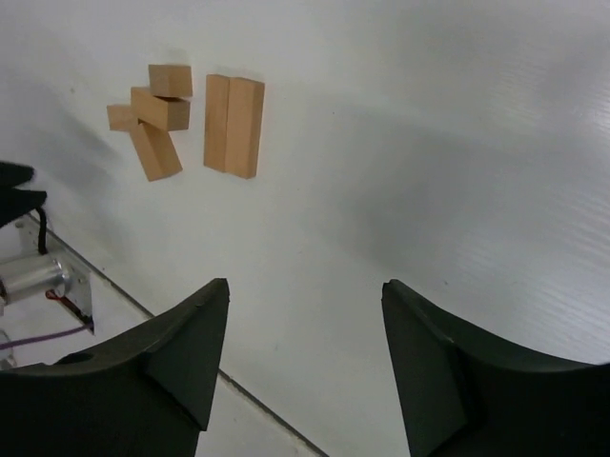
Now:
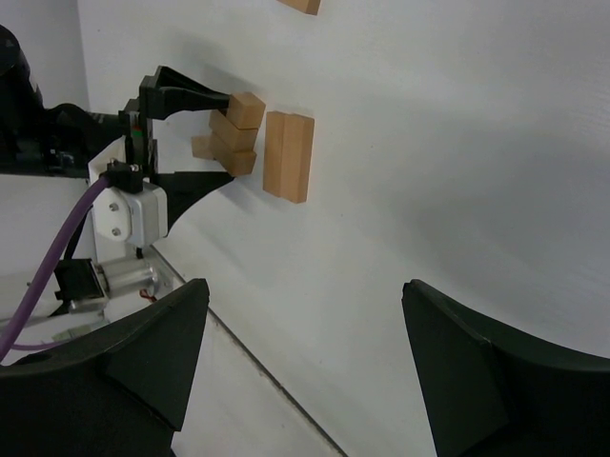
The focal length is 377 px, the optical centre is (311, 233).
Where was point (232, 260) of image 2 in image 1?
[166, 247]
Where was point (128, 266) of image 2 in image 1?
[29, 263]
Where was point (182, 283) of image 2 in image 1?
[104, 277]
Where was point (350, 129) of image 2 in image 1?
[307, 94]
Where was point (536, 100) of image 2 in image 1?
[510, 62]
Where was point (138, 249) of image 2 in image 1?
[41, 243]
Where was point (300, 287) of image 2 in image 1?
[251, 270]
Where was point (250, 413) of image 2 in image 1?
hidden
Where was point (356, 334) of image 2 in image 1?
[316, 315]
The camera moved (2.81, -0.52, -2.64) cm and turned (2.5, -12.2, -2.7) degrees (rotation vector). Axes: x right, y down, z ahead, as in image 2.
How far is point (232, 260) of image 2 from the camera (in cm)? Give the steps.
Same point in image 1: (166, 247)
Lens distortion: small
Corrected for the turn = (166, 247) rotated by (-2.5, 12.2, 2.7) degrees = (251, 258)
Disparity in x = 251 - 232 = 19 px
Pixels from centre = 251 - 311 = -60 px
Depth = (focal length * move right - pixels from centre * move ahead) / disparity = (377 * 2.81 - (-60) * (-2.64)) / 19 = (1059.37 - 158.4) / 19 = 900.97 / 19 = 47.4 cm
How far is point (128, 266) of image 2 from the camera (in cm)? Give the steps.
Same point in image 1: (29, 263)
Lens distortion: small
Corrected for the turn = (29, 263) rotated by (-2.5, 12.2, 2.7) degrees = (136, 265)
Disparity in x = 136 - 128 = 8 px, too small to triangulate
Estimated depth ≈ 63.7 cm
